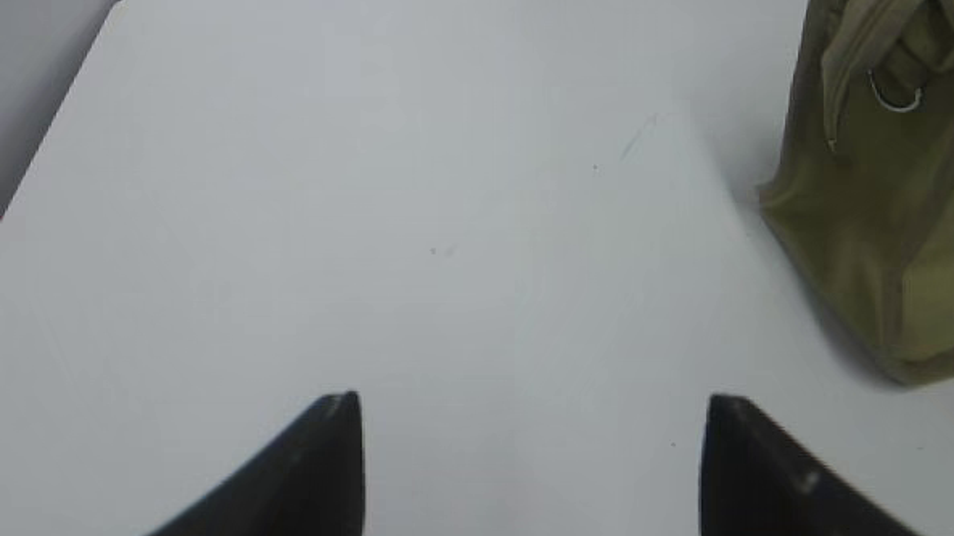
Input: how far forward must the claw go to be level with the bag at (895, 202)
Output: 27.8 centimetres
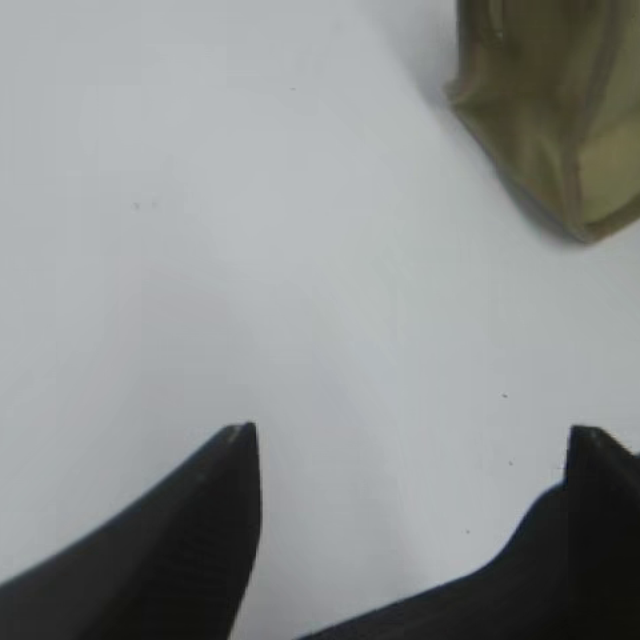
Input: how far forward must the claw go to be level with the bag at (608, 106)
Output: 24.0 centimetres
